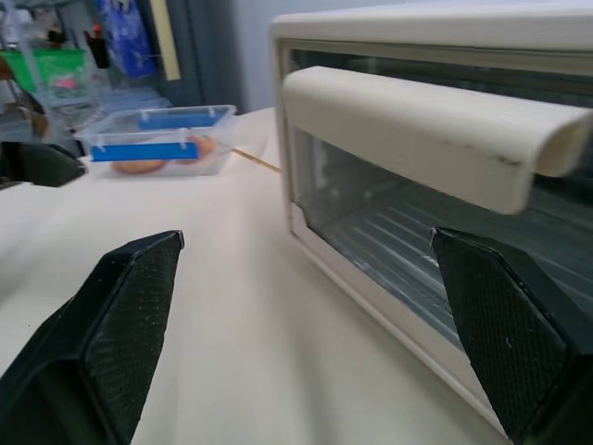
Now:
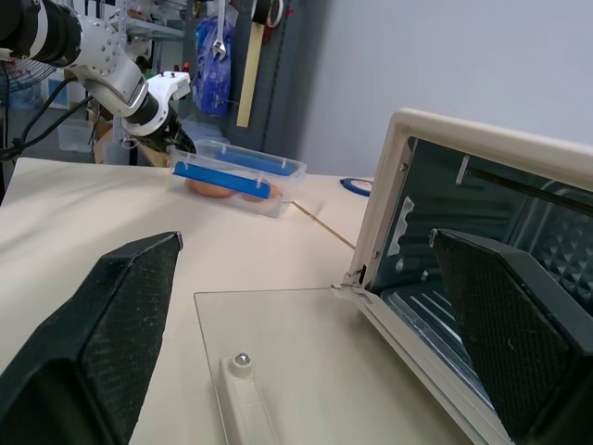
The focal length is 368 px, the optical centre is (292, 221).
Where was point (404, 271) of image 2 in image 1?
[341, 200]
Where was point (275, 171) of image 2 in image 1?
[205, 123]
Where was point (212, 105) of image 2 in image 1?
[137, 65]
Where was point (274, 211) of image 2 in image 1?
[214, 167]
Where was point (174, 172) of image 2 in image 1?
[93, 159]
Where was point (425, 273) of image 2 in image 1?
[367, 193]
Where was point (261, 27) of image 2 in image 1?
out of view
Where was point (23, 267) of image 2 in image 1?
out of view
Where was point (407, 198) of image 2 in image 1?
hidden
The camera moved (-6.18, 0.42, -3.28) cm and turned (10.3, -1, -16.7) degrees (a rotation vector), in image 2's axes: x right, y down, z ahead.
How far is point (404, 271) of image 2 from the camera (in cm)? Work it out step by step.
Match in image 1: (341, 200)
Lens distortion: small
With the camera's turn undone = (341, 200) rotated by (-10.3, 1, 16.7) degrees = (342, 282)
Disparity in x = 342 - 404 = -62 px
Pixels from centre = 342 - 292 = 50 px
Depth = (focal length × move right - pixels from centre × move ahead) / disparity = (368 × (-6.18) - 50 × (-3.28)) / (-62) = (-2274.24 - (-164)) / (-62) = -2110.24 / (-62) = 34.0 cm
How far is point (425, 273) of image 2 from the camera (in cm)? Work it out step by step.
Match in image 1: (367, 193)
Lens distortion: small
With the camera's turn undone = (367, 193) rotated by (-10.3, 1, 16.7) degrees = (370, 282)
Disparity in x = 370 - 425 = -55 px
Pixels from centre = 370 - 292 = 78 px
Depth = (focal length × move right - pixels from centre × move ahead) / disparity = (368 × (-6.18) - 78 × (-3.28)) / (-55) = (-2274.24 - (-255.84)) / (-55) = -2018.4 / (-55) = 36.7 cm
